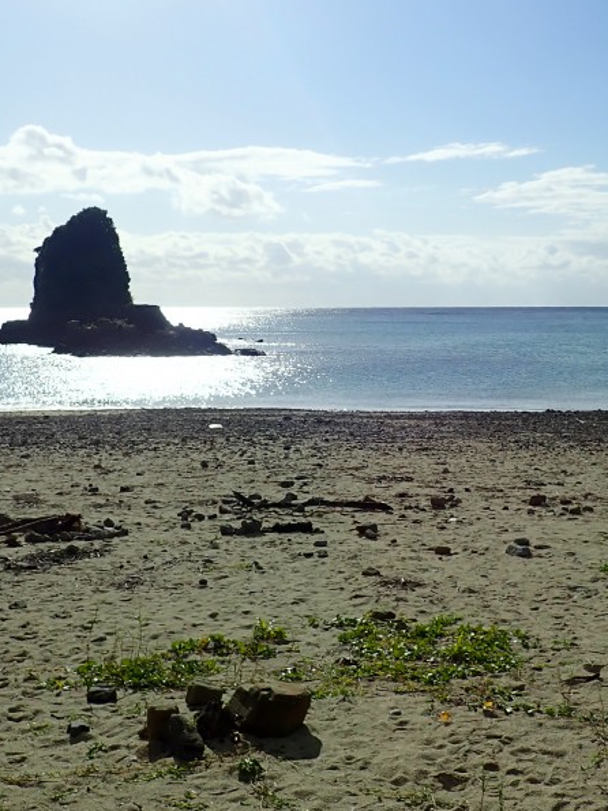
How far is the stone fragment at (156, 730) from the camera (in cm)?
668.0
